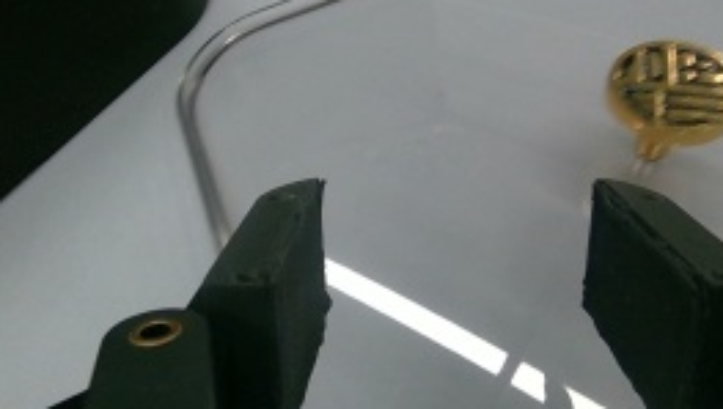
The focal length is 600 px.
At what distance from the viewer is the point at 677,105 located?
14.1cm

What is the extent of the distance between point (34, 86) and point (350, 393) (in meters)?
0.139

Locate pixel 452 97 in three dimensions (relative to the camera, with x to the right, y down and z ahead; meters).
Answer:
(0.031, -0.036, 0.200)

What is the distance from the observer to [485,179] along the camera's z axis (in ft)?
0.590

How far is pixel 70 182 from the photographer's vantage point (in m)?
0.208

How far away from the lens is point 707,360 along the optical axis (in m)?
0.067

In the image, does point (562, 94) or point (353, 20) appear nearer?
point (562, 94)

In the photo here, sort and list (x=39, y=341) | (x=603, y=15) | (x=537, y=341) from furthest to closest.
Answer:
(x=603, y=15) → (x=39, y=341) → (x=537, y=341)

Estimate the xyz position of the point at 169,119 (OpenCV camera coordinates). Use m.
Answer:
(-0.068, -0.030, 0.217)

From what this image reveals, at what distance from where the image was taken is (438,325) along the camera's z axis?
157 mm

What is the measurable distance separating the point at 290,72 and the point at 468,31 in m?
0.068

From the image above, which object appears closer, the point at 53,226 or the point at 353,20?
the point at 53,226

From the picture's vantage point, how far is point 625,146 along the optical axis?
6.98 inches

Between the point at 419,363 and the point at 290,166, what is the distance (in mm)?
78

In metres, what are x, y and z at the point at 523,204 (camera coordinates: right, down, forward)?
(0.048, 0.000, 0.173)

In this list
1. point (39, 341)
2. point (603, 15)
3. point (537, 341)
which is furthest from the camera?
point (603, 15)

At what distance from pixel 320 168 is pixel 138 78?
3.44 inches

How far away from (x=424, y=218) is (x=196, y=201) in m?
0.073

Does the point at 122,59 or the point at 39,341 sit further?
the point at 122,59

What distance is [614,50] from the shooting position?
0.657 ft

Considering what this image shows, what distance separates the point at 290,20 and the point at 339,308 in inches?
5.02

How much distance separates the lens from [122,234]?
19.2cm

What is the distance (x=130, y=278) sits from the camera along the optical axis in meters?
0.182
